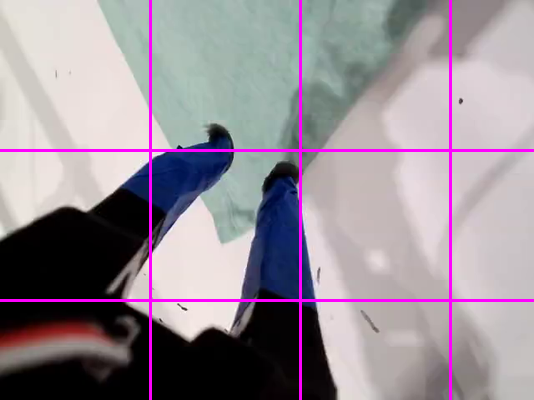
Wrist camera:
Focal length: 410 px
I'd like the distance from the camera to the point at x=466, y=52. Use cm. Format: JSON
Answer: {"result_cm": 21.2}
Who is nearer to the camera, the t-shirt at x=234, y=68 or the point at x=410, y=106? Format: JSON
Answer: {"result": "point at x=410, y=106"}
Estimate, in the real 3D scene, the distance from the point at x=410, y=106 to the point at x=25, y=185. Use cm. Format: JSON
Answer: {"result_cm": 39.2}
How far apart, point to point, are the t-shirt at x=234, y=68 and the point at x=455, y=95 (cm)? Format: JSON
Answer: {"result_cm": 14.0}
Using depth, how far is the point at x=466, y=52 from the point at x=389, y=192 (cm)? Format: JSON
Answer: {"result_cm": 8.3}
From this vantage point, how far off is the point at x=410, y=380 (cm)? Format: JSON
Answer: {"result_cm": 26.1}
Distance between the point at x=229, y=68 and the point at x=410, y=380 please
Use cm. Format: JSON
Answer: {"result_cm": 23.7}
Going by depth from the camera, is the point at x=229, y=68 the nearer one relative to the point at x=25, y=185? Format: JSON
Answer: {"result": true}
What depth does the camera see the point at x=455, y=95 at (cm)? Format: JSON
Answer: {"result_cm": 21.8}
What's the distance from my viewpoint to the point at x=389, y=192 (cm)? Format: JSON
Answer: {"result_cm": 24.4}
